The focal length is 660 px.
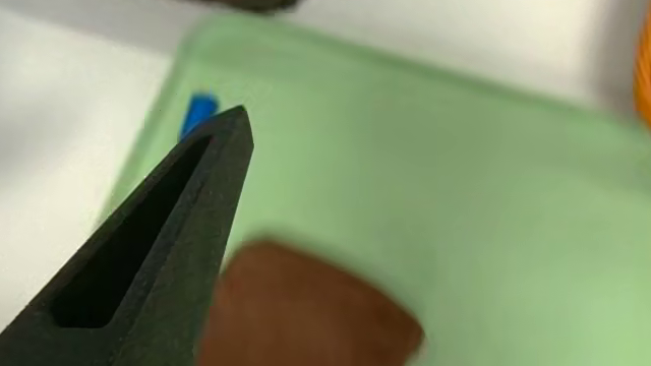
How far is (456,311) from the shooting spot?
0.39 metres

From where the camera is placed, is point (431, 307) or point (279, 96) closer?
point (431, 307)

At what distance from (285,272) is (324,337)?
0.04 metres

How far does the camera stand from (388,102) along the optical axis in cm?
43.4

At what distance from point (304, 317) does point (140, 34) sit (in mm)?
264

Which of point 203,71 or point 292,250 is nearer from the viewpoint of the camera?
point 292,250

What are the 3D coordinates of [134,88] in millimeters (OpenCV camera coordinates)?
(-133, -68, 499)

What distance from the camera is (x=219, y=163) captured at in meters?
0.11

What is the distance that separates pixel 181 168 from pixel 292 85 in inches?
14.14

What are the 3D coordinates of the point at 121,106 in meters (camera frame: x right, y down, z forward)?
(-0.142, -0.055, 0.499)

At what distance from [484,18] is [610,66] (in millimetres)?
90

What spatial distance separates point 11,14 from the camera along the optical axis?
1.810 ft

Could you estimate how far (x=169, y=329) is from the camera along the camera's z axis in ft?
0.29

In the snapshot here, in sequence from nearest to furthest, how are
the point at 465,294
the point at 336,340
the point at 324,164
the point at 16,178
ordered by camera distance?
the point at 336,340
the point at 465,294
the point at 324,164
the point at 16,178

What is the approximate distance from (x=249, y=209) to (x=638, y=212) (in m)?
0.24

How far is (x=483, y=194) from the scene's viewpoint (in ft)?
1.31

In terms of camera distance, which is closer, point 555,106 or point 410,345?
point 410,345

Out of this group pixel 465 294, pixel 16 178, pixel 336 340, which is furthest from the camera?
pixel 16 178

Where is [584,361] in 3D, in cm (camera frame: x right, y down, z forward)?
(14.6, 10.1, 35.7)

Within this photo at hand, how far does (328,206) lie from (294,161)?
0.130ft

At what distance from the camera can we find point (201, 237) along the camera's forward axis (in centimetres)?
10.1

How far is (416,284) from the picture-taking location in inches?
15.67

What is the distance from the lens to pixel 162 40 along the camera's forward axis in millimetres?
504
